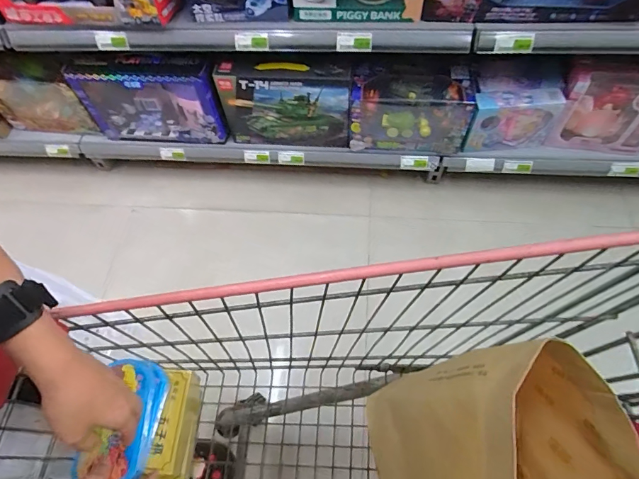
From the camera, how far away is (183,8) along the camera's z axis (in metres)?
0.943

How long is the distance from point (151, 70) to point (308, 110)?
1.461 feet

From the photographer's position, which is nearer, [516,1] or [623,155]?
[516,1]

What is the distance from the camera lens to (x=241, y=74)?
3.467 feet

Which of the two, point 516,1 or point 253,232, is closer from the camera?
point 516,1

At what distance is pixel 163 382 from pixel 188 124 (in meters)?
0.914

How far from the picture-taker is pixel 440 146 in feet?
3.803

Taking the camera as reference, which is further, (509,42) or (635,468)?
(509,42)

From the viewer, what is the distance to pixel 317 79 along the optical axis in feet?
3.445

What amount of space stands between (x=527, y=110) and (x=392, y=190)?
0.437 meters

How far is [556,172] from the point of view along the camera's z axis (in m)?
1.199

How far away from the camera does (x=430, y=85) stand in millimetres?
1093

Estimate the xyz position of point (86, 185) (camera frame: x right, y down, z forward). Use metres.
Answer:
(-0.813, -0.189, 1.408)

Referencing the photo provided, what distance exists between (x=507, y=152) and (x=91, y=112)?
124.3 cm

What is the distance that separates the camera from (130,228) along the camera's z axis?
1369 mm

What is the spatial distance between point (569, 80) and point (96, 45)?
1.190 m

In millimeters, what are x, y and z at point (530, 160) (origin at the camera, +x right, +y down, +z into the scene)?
(608, -228, 1167)

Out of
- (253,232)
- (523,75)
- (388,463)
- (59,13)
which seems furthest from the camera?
(253,232)

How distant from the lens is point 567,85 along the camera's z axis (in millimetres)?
1023

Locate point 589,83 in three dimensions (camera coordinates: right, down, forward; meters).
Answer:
(0.679, -0.391, 1.015)

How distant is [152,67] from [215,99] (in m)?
0.184

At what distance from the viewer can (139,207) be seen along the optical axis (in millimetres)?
1373

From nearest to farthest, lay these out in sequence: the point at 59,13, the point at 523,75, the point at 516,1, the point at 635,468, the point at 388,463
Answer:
the point at 635,468 → the point at 388,463 → the point at 516,1 → the point at 59,13 → the point at 523,75
